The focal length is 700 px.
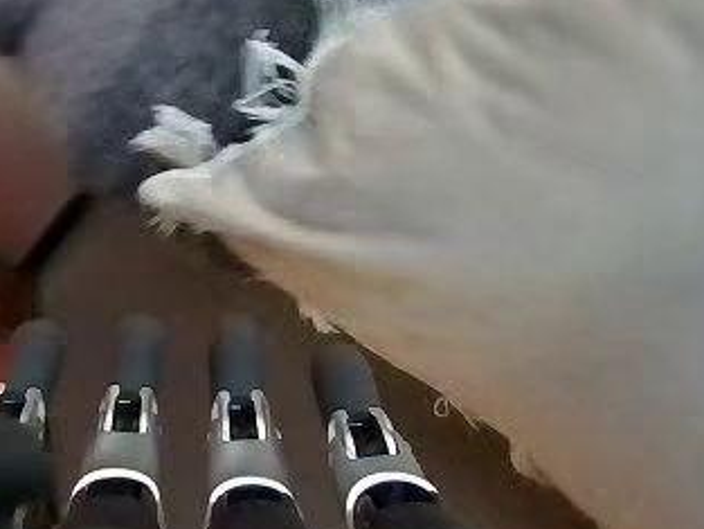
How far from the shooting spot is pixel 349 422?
0.142 meters

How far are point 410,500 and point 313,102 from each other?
0.610ft

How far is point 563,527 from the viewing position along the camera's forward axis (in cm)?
50.8

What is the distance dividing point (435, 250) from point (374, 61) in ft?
0.242

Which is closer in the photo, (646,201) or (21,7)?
(646,201)

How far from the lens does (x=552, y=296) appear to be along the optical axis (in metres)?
0.284

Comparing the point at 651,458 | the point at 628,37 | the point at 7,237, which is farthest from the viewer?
the point at 7,237

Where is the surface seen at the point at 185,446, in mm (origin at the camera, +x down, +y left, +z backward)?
(198, 180, -765)

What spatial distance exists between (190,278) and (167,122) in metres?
0.620

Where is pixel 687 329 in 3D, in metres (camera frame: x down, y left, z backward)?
(0.020, -0.109, -0.289)

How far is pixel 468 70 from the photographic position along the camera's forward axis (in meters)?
0.258

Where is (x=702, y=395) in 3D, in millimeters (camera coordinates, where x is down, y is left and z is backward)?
(45, -120, -308)

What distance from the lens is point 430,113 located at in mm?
261

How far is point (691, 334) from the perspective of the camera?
28.9cm

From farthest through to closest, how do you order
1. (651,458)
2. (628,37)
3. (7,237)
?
(7,237) → (651,458) → (628,37)

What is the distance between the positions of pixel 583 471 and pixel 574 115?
0.174 m

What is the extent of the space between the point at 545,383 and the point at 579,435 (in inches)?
1.33

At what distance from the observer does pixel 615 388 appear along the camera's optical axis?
31.3cm

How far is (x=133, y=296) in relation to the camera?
96.5cm

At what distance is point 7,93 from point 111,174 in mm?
846

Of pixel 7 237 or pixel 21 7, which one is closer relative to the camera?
pixel 21 7

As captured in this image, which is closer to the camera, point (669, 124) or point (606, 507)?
point (669, 124)

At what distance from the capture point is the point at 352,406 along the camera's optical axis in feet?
0.476
